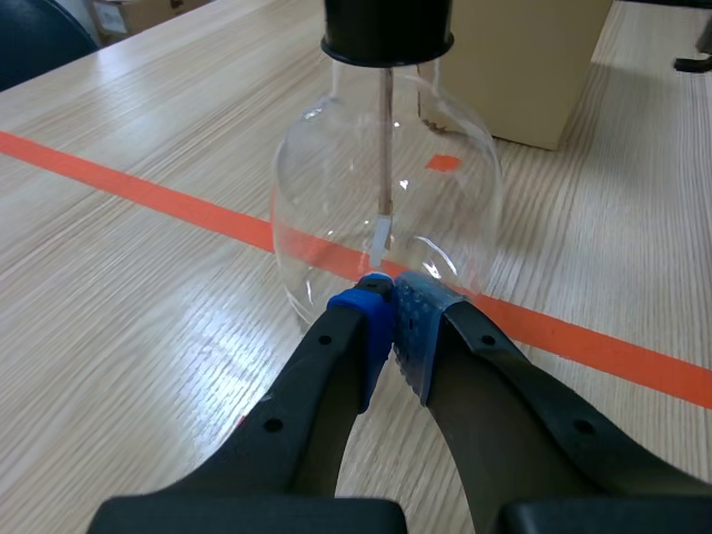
**Question:** Which is at a greater distance from the camera, the point at (x=527, y=214) or the point at (x=491, y=150)?
**Answer:** point at (x=527, y=214)

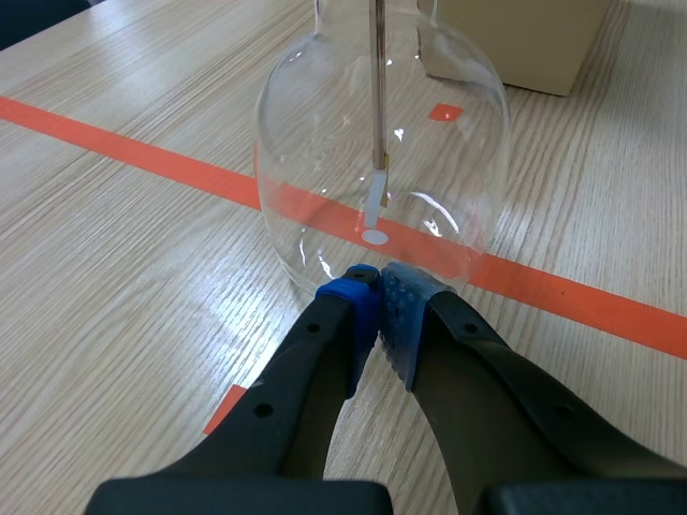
**Question:** Which is at a greater distance from the camera, the point at (x=218, y=180) or the point at (x=611, y=326)?
**Answer:** point at (x=218, y=180)

